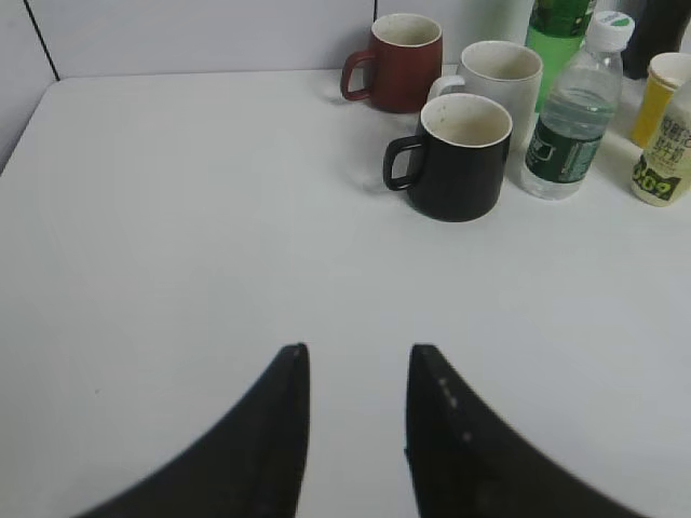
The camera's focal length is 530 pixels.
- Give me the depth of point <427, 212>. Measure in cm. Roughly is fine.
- about 49 centimeters
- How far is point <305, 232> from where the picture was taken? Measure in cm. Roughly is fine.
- about 48 centimeters
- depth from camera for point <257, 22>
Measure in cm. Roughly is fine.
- about 63 centimeters
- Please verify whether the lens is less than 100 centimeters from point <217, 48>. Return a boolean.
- true
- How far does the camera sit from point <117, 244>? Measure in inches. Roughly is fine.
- about 18 inches
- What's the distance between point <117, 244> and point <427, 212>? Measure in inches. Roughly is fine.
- about 11 inches
